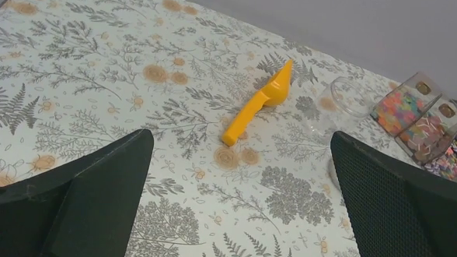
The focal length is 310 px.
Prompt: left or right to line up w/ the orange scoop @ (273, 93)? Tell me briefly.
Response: Right!

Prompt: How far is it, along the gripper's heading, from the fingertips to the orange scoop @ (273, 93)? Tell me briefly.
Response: Approximately 265 mm.

